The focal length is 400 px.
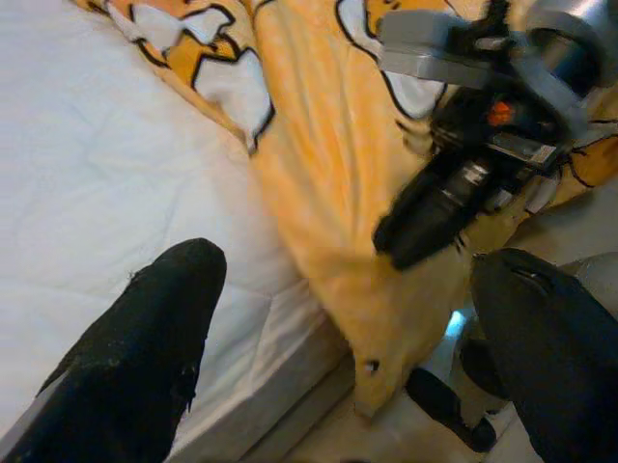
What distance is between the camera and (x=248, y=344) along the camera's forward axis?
12.46 inches

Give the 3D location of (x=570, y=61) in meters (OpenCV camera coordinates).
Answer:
(0.126, -0.085, 0.193)

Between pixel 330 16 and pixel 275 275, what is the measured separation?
0.270 metres

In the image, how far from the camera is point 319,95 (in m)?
0.345

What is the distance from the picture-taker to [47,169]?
330 mm

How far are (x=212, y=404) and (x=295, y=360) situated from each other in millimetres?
92

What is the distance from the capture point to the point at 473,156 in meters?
0.212

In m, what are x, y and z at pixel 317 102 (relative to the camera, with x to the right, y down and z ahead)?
(0.003, -0.114, 0.342)

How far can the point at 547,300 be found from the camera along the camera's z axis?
0.246 ft

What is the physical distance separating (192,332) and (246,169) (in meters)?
0.263

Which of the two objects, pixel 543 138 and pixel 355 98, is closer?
pixel 543 138

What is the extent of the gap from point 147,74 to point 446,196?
323 mm

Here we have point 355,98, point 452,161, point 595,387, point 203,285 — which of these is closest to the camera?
point 595,387

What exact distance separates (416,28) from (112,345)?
0.172 meters

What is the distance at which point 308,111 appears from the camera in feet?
1.110

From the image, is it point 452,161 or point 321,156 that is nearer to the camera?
point 452,161

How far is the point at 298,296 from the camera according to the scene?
33.2 cm

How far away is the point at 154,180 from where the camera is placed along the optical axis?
32.2cm

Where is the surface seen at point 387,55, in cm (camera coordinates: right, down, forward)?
(3.6, -8.7, 19.1)

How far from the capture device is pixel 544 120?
183 mm

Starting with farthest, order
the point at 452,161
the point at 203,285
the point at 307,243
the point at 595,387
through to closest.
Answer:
the point at 307,243 > the point at 452,161 > the point at 203,285 > the point at 595,387

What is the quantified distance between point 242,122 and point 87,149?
144 millimetres

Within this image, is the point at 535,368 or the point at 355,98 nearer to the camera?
the point at 535,368
